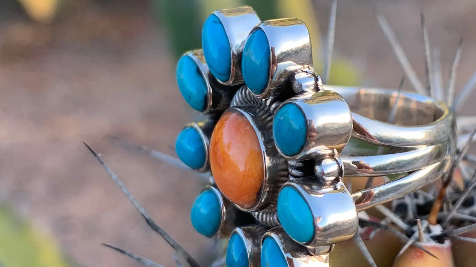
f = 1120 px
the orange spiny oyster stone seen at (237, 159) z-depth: 132 mm
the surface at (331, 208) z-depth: 123 mm
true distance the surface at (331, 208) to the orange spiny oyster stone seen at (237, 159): 15 mm
